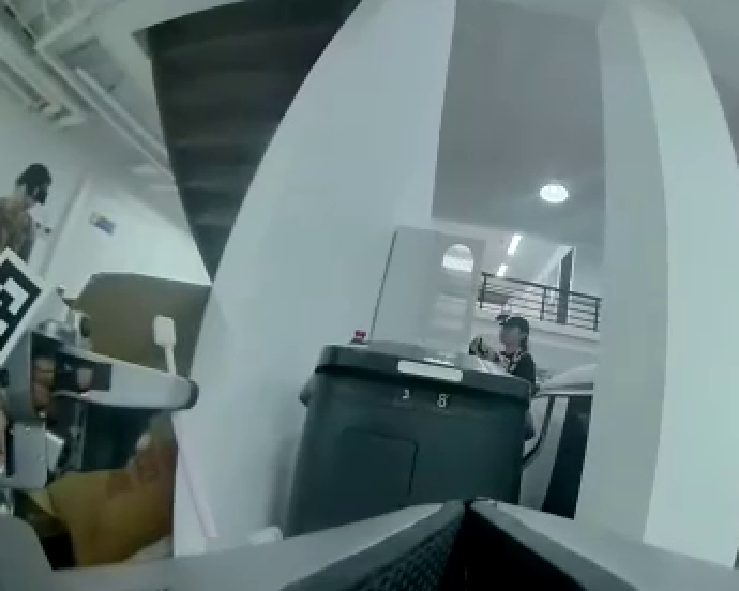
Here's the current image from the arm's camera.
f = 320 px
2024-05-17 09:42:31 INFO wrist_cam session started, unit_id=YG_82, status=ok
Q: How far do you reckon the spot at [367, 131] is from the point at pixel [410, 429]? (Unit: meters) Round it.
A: 1.1
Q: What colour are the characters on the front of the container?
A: The characters on the front are white.
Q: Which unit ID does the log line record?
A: The log line records the unit ID YG_82.
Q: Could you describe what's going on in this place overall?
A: This is a wide, distorted view of a bright indoor space with white walls, ceiling lights and a railing in the background. A large dark bin stands in the middle, with a person wearing a cap behind it and another person at the far left. Part of a mechanical device with a black-and-white marker shows at the left edge, and the gripper's jaws are at the bottom.
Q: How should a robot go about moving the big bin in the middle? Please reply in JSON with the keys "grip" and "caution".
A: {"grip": "Hold it by the rim or push gently and evenly against its side", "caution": "Move slowly, check for the person behind it, and avoid knocking off anything on top"}
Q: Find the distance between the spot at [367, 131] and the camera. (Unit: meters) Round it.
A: 1.2
